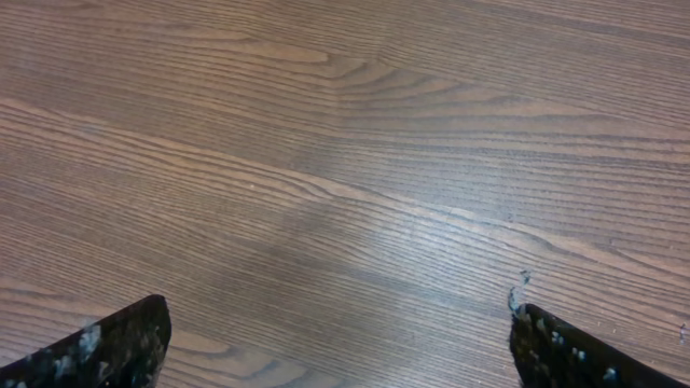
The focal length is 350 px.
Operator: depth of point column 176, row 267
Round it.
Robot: ~32 cm.
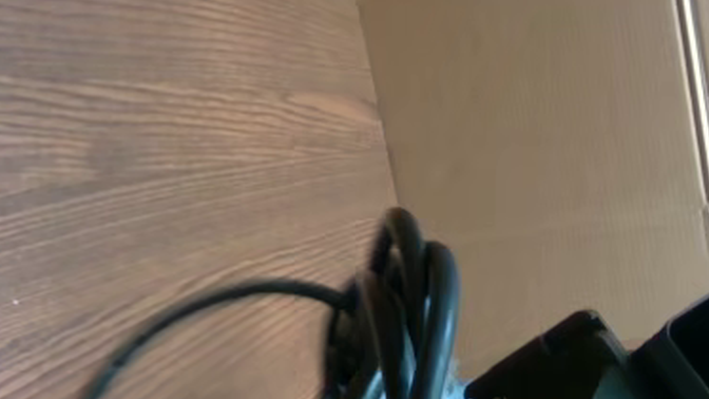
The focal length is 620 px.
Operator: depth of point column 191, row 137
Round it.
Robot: ~56 cm.
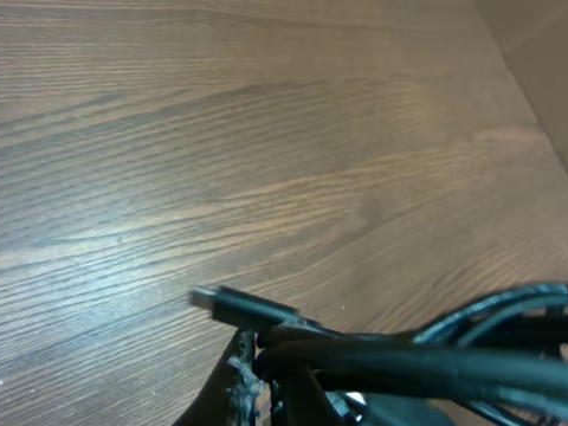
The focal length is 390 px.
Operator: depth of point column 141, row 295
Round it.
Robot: ~30 cm.
